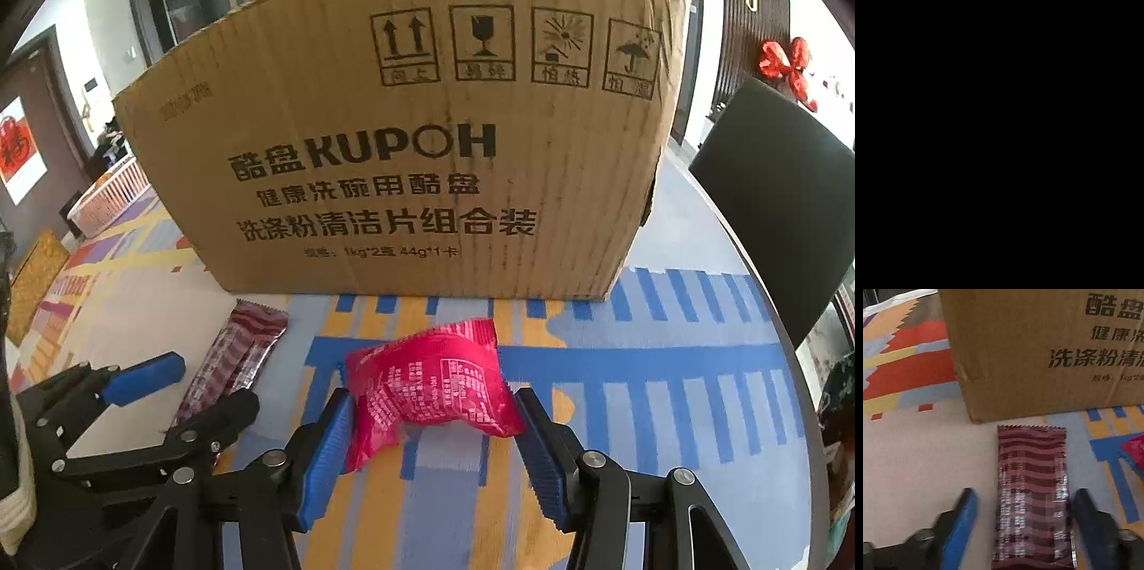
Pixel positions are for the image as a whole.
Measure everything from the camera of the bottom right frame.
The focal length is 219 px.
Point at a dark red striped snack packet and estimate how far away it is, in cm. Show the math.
Pixel: (1033, 499)
Endpoints: (997, 499), (1068, 502)
Apparent span = √((1068 - 997)² + (502 - 499)²) = 71 px
Actual span ≈ 4.0 cm
Depth = focal length · actual span / apparent span = 219 · 4.0 / 71 = 12.3 cm
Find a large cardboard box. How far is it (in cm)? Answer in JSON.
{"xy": [1081, 314], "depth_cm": 9.2}
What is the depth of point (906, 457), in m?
0.141
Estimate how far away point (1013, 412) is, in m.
0.151
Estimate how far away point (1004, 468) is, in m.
0.132
